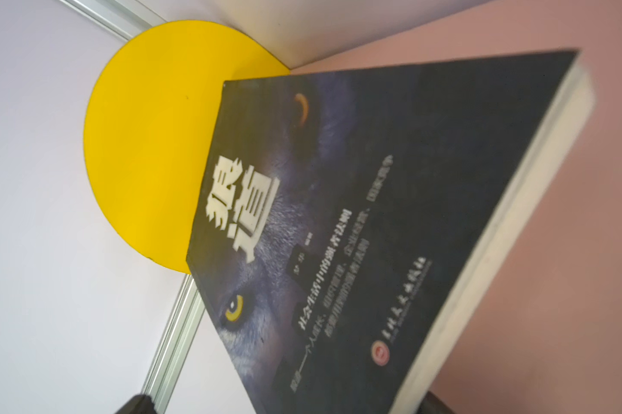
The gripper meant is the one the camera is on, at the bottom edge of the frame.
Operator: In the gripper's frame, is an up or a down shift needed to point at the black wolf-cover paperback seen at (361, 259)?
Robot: Up.
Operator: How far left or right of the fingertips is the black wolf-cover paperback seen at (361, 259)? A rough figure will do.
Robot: 3 centimeters to the right.
